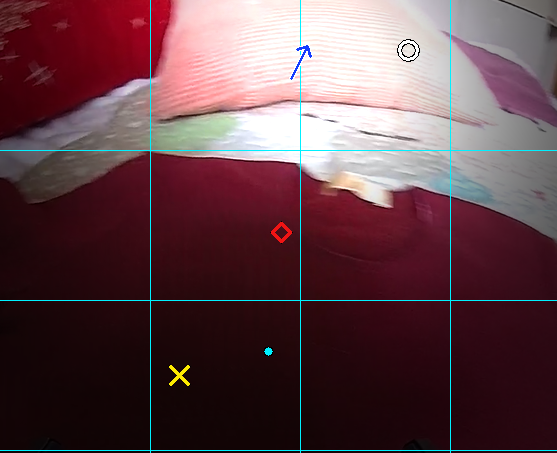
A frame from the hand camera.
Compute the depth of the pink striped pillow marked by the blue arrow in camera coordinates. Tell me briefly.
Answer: Roughly 40.1 cm.
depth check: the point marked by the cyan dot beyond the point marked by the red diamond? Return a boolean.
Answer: false
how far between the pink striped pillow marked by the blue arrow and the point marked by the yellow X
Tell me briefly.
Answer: Around 36.2 cm.
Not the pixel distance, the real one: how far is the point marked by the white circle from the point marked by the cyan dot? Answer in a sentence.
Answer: That's roughly 39.4 cm.
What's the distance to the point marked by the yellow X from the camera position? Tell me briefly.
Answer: Somewhere near 16.3 cm.
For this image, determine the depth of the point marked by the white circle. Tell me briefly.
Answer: About 41.8 cm.
